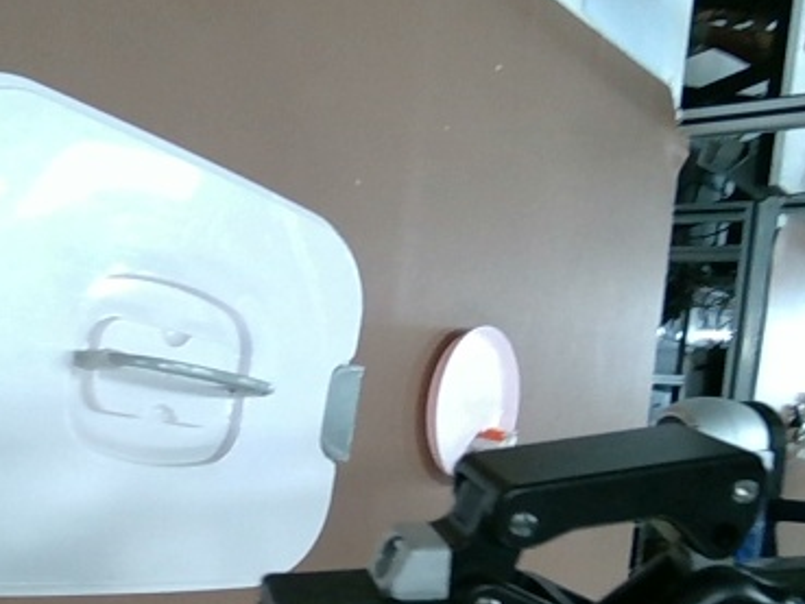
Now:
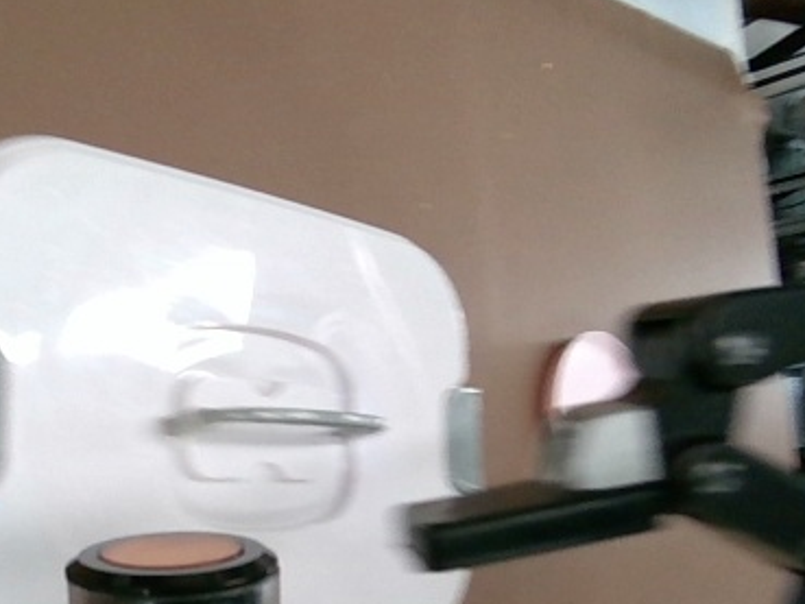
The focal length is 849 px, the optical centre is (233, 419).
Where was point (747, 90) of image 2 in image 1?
[675, 125]
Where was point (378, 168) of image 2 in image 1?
[321, 138]
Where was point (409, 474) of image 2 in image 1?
[286, 434]
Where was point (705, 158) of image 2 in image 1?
[625, 181]
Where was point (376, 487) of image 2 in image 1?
[255, 442]
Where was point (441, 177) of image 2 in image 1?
[378, 157]
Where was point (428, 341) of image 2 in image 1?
[328, 318]
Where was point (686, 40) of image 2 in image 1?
[632, 66]
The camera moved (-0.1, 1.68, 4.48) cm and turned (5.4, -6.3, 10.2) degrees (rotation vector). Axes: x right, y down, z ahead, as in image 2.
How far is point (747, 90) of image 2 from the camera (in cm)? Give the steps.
Same point in image 1: (675, 125)
Lens distortion: small
With the camera's turn undone = (675, 125) rotated by (-5.4, 6.3, -10.2) degrees = (728, 113)
Shift in y = 113 - 90 = 23 px
Pixels from centre = 113 - 419 = -306 px
Depth = (focal length × move down - pixels from centre × move ahead) / shift = (849 × 1.68 - (-306) × 4.48) / 23 = (1426.32 - (-1370.88)) / 23 = 2797.2 / 23 = 121.6 cm
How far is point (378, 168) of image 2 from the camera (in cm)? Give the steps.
Same point in image 1: (321, 138)
Lens distortion: small
With the camera's turn undone = (321, 138) rotated by (-5.4, 6.3, -10.2) degrees = (369, 202)
Shift in y = 202 - 168 = 34 px
Pixels from centre = 202 - 419 = -217 px
Depth = (focal length × move down - pixels from centre × move ahead) / shift = (849 × 1.68 - (-217) × 4.48) / 34 = (1426.32 - (-972.16)) / 34 = 2398.48 / 34 = 70.5 cm
